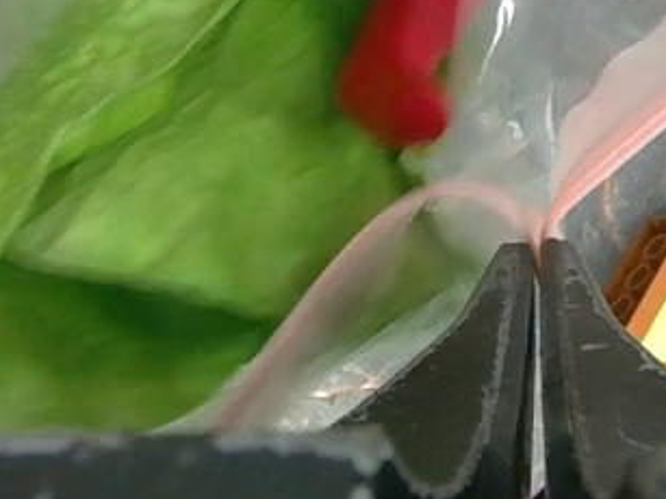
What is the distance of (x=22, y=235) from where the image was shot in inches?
4.30

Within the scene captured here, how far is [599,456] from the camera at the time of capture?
2.80 inches

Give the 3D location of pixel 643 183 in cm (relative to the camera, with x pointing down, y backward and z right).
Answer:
(-2.8, -39.9, 13.7)

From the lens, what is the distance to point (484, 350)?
9.9 centimetres

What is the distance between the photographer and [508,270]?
0.127 m

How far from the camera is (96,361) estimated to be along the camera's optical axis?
12.0 cm

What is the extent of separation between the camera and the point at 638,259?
0.390 meters

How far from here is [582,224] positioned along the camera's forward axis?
0.385 meters

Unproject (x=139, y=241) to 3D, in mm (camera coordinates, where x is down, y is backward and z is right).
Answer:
(-1, -112, -21)

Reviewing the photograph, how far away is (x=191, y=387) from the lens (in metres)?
0.122

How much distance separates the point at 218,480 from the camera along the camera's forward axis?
36 millimetres

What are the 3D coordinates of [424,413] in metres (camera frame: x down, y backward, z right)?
(0.014, -0.086, 0.008)
